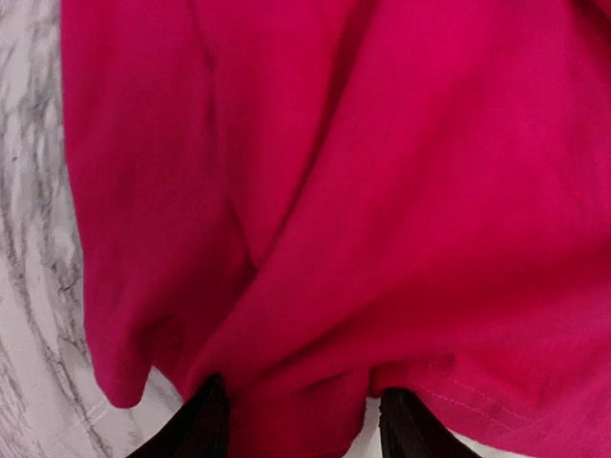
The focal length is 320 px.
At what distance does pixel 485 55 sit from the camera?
0.225 feet

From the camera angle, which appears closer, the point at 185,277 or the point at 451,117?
the point at 451,117

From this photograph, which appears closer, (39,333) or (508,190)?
(508,190)

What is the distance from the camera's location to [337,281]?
0.080 metres

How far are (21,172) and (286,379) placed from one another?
16.1 centimetres

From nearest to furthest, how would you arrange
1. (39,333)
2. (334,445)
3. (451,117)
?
(451,117), (334,445), (39,333)

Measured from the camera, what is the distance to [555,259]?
7.0cm

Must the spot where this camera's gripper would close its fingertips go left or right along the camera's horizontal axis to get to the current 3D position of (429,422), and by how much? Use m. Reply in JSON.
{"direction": "right", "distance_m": 0.030}

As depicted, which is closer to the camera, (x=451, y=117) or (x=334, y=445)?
(x=451, y=117)

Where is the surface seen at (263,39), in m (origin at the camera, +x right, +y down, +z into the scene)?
(-0.010, -0.049, 0.076)

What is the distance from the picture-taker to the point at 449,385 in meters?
0.083

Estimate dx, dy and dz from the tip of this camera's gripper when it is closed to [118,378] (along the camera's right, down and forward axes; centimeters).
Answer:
(-7.3, 0.8, 1.2)

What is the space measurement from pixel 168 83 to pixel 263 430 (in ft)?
0.376

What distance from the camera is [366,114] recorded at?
0.241 feet

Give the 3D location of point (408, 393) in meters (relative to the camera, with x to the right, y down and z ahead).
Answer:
(0.029, 0.047, 0.079)

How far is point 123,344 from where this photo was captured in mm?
99

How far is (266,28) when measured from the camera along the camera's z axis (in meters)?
0.075

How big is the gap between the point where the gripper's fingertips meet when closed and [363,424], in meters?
0.026

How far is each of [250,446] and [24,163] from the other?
16.5cm

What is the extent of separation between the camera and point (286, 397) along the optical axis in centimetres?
8.9

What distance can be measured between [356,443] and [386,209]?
0.282ft

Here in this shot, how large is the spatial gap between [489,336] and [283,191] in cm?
6.8

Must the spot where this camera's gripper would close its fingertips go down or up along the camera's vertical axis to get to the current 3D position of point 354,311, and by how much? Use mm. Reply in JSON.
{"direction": "up", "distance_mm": 30}

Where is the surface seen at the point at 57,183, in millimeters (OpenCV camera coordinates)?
(-108, -18, 115)

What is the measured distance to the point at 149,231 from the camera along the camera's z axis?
9.7 centimetres

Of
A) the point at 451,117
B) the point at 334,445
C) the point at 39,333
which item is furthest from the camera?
the point at 39,333

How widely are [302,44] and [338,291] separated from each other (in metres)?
0.064
